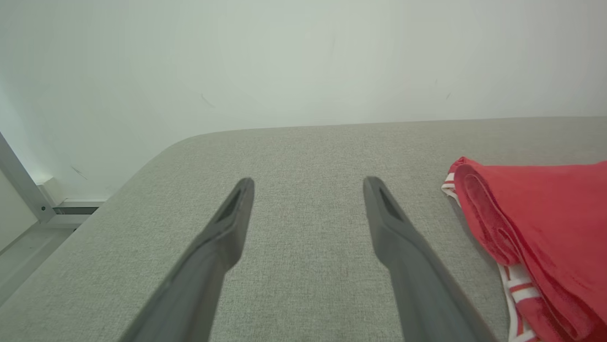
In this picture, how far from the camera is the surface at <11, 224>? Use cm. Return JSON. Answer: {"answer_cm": 70.5}
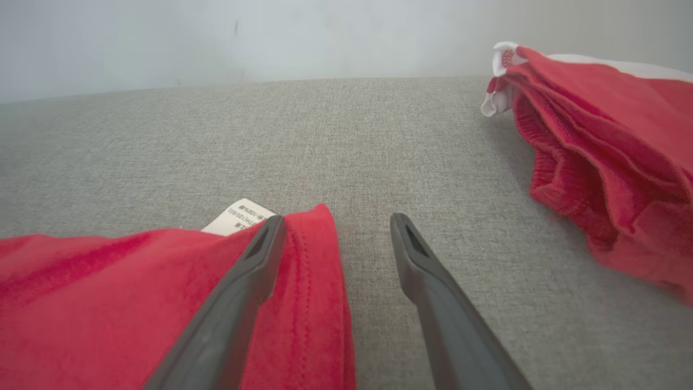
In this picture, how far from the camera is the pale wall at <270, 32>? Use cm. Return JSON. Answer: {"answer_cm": 33.9}
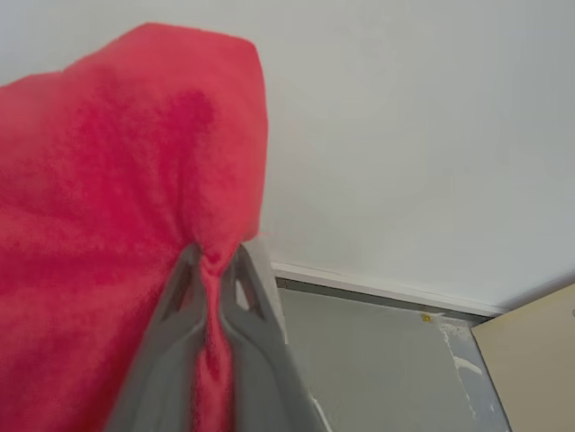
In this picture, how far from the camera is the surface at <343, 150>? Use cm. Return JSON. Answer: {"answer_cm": 48.7}
